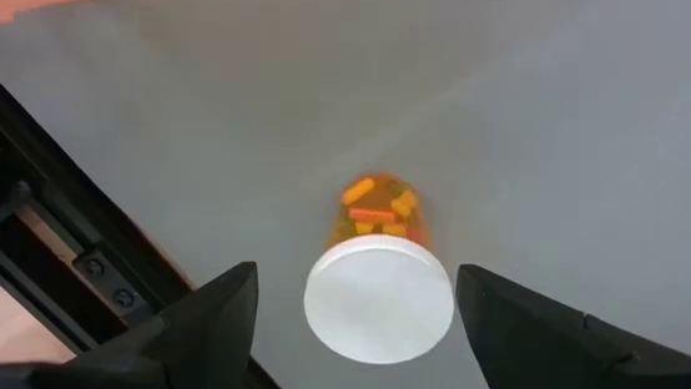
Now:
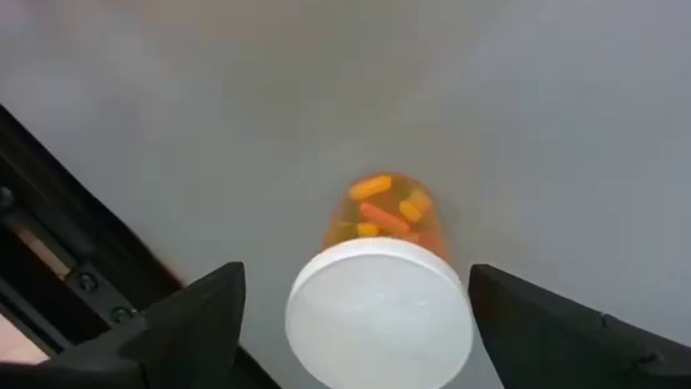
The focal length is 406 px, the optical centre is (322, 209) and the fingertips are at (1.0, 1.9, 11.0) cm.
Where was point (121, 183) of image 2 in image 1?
[130, 183]
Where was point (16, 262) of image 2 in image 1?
[22, 244]
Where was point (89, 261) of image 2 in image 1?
[97, 249]
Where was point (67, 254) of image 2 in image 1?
[76, 242]
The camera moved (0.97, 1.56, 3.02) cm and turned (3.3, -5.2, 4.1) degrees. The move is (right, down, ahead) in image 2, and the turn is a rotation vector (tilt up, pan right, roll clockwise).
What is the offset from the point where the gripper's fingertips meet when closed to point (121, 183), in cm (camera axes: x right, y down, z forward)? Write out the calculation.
Match in image 1: (130, 183)
Lens distortion: small
Without the rotation = (130, 183) rotated by (-3.3, 5.2, -4.1) degrees = (173, 219)
Parallax in x = 173 − 121 = 52 px
Pixels from centre = 173 − 322 = -149 px
Depth = (focal length × move right − pixels from centre × move ahead) / parallax = (406 × 0.97 − (-149) × 3.02) / 52 = (393.82 − (-449.98)) / 52 = 843.8 / 52 = 16.2 cm
Right of the camera = (x − centre x) × depth / focal length = (121 − 322) × 16.2 / 406 = -8.0 cm
Down from the camera = (y − centre y) × depth / focal length = (183 − 209) × 16.2 / 406 = -1.0 cm
From the fingertips = (right, down, depth) − fingertips = (-8.0, -1.0, 16.2) − (1.0, 1.9, 11.0) = (-9.0, -2.9, 5.2) cm
Between the fingers? no
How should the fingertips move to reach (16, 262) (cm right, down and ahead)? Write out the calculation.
Match in image 1: (22, 244)
Lens distortion: small
Without the rotation = (22, 244) rotated by (-3.3, 5.2, -4.1) degrees = (77, 284)
Parallax in x = 77 − 16 = 61 px
Pixels from centre = 77 − 322 = -245 px
Depth = (focal length × move right − pixels from centre × move ahead) / parallax = (406 × 0.97 − (-245) × 3.02) / 61 = (393.82 − (-739.9)) / 61 = 1133.72 / 61 = 18.6 cm
Right of the camera ≈ -14.3 cm
Down from the camera ≈ 2.5 cm
From the fingertips = (right, down, depth) − fingertips = (-14.3, 2.5, 18.6) − (1.0, 1.9, 11.0) = (-15.3, 0.6, 7.6) cm
Between the fingers? no
